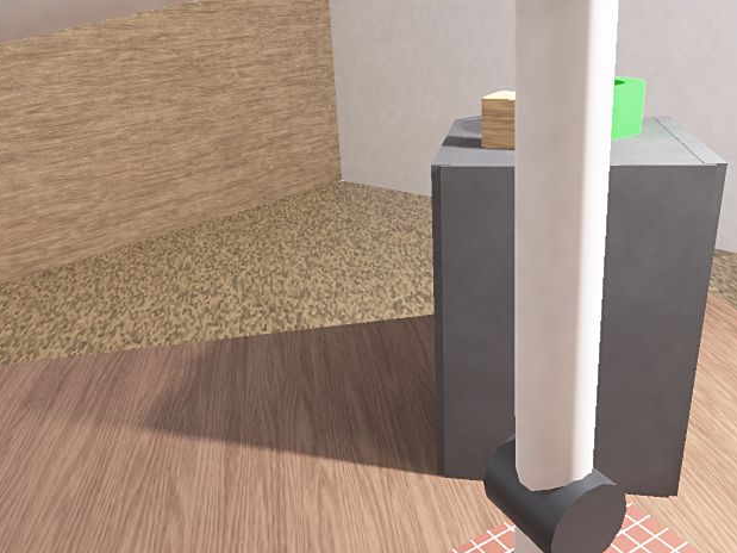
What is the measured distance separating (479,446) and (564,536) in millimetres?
234

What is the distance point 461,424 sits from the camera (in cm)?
67.9

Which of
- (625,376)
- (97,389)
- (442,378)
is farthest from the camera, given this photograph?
(97,389)

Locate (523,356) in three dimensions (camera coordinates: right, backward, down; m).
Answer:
(0.102, -0.434, 0.053)

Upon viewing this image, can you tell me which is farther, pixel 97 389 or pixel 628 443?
pixel 97 389

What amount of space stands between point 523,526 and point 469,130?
426mm

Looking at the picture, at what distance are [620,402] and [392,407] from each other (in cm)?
29.9

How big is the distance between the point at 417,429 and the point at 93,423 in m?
0.410

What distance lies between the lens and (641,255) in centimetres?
57.4

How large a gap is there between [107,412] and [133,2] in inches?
25.75

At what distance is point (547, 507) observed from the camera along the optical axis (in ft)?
1.489

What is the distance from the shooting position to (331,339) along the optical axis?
40.14 inches

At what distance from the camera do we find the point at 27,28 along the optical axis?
0.337 metres

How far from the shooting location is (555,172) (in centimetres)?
37.1

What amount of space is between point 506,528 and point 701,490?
0.209m

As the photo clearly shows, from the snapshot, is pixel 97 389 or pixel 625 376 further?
pixel 97 389

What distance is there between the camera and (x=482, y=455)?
2.257ft

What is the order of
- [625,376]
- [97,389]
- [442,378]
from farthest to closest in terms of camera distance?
1. [97,389]
2. [442,378]
3. [625,376]

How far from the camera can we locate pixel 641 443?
0.644 metres

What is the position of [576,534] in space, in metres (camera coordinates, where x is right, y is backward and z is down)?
(0.144, -0.457, 0.178)

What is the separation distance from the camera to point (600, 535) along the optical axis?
471 mm

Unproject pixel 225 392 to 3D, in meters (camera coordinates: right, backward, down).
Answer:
(-0.192, -0.893, 0.156)
